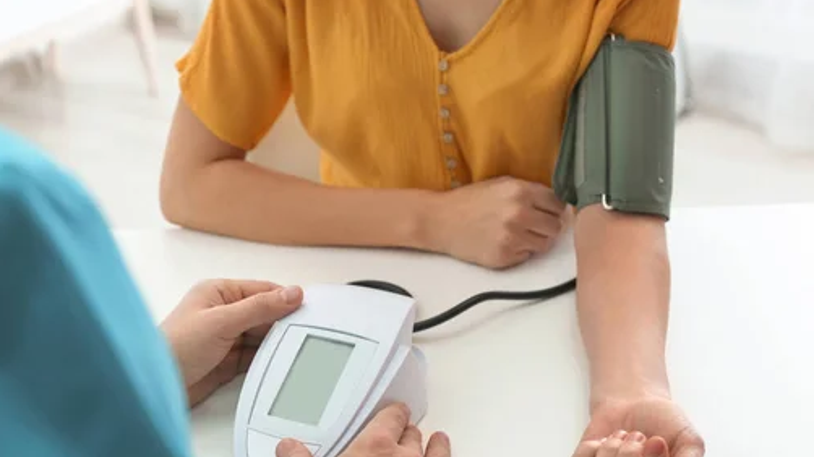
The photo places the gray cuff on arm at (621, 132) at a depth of 4.2 feet.
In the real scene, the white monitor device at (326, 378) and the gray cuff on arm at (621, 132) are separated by 1.0 feet, point to point.
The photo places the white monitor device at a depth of 3.7 feet.
